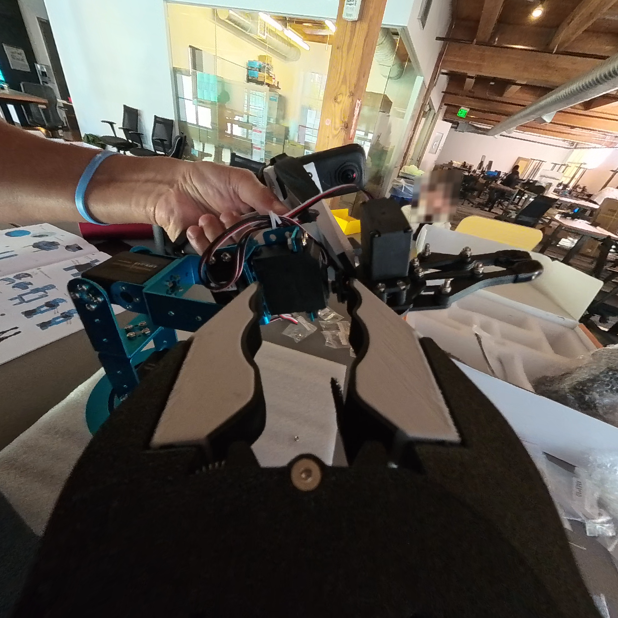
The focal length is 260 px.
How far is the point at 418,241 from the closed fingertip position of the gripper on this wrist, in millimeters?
706

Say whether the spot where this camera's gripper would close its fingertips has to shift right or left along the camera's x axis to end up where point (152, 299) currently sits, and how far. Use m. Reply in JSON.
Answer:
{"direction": "left", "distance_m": 0.093}

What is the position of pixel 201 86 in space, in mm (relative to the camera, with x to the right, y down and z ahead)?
(-1726, -3557, 4144)

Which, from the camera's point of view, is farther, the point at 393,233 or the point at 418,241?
the point at 418,241

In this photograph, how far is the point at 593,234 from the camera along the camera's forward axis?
395.5cm

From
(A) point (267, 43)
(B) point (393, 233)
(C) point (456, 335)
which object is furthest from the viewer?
(A) point (267, 43)

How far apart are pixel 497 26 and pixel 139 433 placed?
7.710m

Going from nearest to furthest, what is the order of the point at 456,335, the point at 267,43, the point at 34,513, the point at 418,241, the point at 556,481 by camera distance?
the point at 34,513 < the point at 556,481 < the point at 456,335 < the point at 418,241 < the point at 267,43

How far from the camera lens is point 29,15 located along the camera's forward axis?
448.6 centimetres

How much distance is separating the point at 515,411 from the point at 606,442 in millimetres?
95

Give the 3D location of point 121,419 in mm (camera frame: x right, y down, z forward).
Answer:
(-48, 28, 66)

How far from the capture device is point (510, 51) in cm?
461.4

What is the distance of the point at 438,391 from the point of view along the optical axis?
0.073m

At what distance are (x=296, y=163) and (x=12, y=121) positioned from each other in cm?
444.0

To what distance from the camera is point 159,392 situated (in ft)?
0.239

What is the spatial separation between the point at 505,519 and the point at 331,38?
16.190ft

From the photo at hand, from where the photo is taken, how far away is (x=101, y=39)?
4.271 metres

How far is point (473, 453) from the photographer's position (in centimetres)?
5.9

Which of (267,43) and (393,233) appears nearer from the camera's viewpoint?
(393,233)

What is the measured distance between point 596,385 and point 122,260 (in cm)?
57.2

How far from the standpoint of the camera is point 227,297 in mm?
157

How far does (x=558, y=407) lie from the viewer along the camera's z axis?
31.8 centimetres

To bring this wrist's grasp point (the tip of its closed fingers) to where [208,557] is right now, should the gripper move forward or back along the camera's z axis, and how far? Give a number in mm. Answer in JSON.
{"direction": "back", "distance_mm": 111}

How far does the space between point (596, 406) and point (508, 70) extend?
7.064 m

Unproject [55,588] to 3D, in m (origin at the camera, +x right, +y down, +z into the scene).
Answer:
(-0.040, 0.044, 0.041)

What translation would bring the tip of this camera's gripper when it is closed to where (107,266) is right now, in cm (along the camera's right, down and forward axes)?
(-13.1, -1.2, 1.7)

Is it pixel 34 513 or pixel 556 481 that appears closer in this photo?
pixel 34 513
